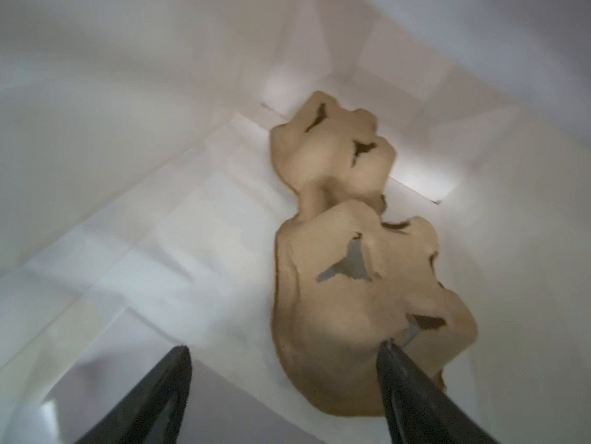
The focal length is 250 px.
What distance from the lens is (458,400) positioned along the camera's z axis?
220 millimetres

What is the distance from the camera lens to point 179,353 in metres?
0.087

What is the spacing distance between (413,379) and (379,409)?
0.082m

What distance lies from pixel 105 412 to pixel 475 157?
1.215ft

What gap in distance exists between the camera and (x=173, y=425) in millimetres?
82

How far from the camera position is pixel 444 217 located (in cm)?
26.2

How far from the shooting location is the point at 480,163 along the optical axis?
0.897ft

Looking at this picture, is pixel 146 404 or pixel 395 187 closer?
pixel 146 404

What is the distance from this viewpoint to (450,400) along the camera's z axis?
0.227 ft

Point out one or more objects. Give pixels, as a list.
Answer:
- carrier [346, 276]

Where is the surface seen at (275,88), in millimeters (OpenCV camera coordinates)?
(-25, -155, 303)

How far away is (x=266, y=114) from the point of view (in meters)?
0.292

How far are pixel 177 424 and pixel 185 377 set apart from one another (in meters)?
0.013

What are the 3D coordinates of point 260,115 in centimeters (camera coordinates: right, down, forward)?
(-4.2, -11.8, 29.1)

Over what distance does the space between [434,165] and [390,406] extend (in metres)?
0.250

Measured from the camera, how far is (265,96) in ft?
0.983
